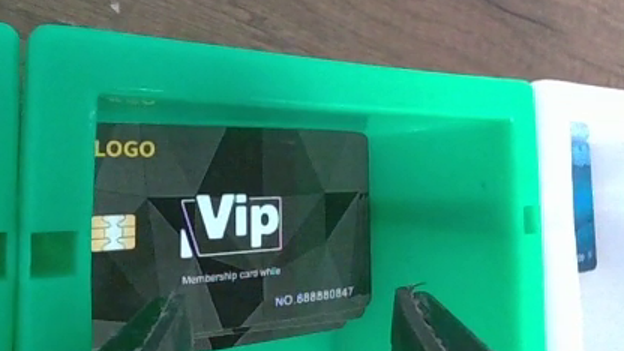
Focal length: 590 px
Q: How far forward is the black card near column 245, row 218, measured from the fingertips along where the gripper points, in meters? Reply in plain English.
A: The axial distance from the jaws to the black card near column 245, row 218 is 0.064m.
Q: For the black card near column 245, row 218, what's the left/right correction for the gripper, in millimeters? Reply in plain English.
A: Measured sideways from the fingers, the position of the black card near column 245, row 218 is 13mm to the left.
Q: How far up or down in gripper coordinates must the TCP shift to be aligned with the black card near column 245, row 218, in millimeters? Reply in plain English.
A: The up/down move of the end effector in its own frame that lines it up with the black card near column 245, row 218 is 23mm down.
